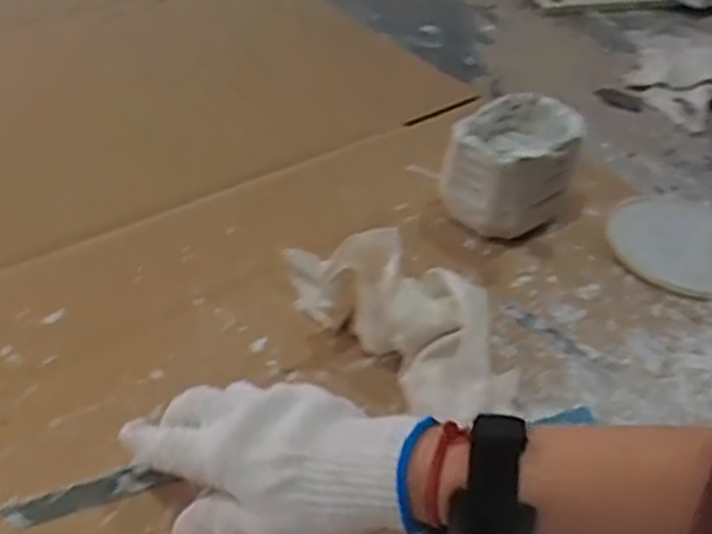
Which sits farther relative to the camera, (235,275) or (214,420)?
(235,275)

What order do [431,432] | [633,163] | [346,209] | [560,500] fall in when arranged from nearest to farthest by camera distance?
[560,500], [431,432], [346,209], [633,163]

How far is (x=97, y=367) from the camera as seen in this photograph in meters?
0.492

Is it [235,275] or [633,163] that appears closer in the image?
[235,275]

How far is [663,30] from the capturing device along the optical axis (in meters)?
1.034

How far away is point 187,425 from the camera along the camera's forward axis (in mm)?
394

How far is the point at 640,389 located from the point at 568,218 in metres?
0.191

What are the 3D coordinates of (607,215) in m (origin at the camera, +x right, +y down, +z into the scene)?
(0.223, -0.045, 0.694)

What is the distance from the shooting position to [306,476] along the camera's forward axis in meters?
0.340

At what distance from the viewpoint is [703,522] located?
0.914 ft

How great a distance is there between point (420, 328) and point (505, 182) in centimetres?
17.3

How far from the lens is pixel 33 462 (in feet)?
1.421

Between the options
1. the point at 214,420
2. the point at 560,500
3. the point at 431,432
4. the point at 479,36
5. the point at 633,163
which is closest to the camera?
the point at 560,500

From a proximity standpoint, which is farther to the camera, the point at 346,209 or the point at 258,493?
the point at 346,209

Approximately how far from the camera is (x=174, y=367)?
0.500m

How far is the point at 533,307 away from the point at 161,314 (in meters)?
0.274

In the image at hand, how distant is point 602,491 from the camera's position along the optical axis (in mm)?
304

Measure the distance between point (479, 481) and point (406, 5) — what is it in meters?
0.803

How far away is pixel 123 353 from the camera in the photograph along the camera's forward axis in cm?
50.5

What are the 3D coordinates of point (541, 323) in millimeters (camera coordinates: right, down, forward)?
(136, 41, 571)

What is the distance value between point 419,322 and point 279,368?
100 millimetres

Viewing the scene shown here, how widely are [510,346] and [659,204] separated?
0.883 ft

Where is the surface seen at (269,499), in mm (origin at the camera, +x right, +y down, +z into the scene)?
(-39, 105, 345)
